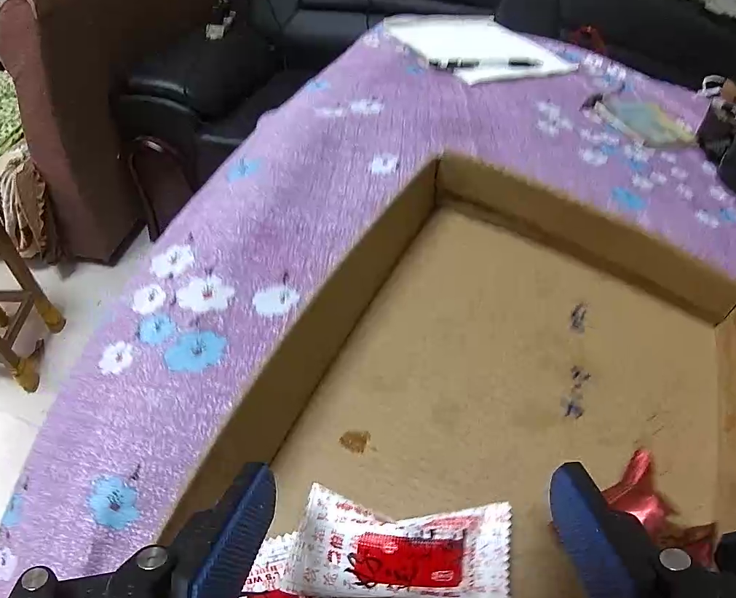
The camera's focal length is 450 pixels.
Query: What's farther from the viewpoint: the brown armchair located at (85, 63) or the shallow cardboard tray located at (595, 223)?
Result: From the camera's viewpoint, the farther of the brown armchair located at (85, 63) and the shallow cardboard tray located at (595, 223) is the brown armchair.
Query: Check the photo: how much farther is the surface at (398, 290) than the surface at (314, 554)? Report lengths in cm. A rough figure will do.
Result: From the camera, the surface at (398, 290) is more distant than the surface at (314, 554) by 10 cm.
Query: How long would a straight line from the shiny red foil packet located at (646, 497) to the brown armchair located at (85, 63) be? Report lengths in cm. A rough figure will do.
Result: Taking depth into account, the shiny red foil packet located at (646, 497) and the brown armchair located at (85, 63) are 130 cm apart.
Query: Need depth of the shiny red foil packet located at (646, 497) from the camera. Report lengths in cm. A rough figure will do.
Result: The distance from the camera to the shiny red foil packet located at (646, 497) comes out to 13 cm.
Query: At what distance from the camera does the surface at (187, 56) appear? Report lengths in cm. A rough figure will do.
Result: The distance between the lens and the surface at (187, 56) is 107 cm.
